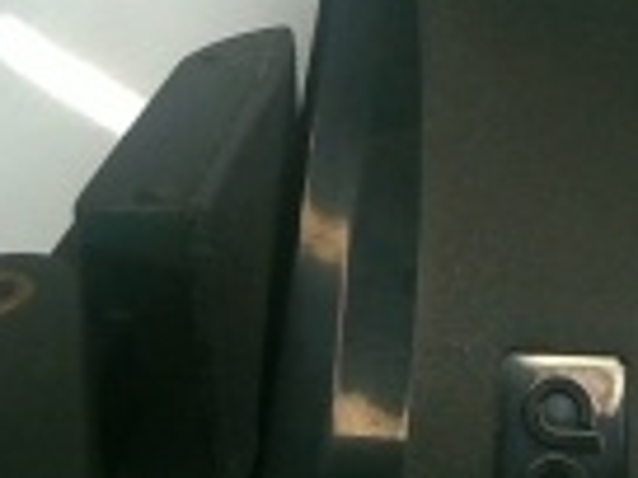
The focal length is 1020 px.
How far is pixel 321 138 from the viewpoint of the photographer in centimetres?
9.1

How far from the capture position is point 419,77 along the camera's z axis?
0.089 m

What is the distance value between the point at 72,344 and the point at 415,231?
0.029 m

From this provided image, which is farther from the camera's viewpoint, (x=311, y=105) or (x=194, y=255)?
(x=311, y=105)

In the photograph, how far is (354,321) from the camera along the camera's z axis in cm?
8.4

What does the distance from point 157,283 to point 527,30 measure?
0.040 meters

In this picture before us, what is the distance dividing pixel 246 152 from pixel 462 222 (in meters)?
0.018

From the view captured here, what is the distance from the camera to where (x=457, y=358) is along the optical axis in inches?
3.17

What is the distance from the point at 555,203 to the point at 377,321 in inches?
0.69

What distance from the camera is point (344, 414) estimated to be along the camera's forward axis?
3.20 inches

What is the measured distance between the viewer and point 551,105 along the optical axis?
0.086 m

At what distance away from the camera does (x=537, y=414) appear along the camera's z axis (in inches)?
3.06

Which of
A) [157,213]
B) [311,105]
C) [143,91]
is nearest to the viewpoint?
[157,213]

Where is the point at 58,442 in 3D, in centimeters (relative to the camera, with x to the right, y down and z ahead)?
(-1.4, 1.1, 6.0)

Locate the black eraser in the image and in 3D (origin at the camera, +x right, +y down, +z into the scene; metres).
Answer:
[560, 330], at (0.019, 0.007, 0.080)

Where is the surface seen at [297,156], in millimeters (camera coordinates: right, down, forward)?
(-2, -7, 93)

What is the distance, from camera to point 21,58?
0.429 feet

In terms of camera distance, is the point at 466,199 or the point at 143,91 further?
the point at 143,91
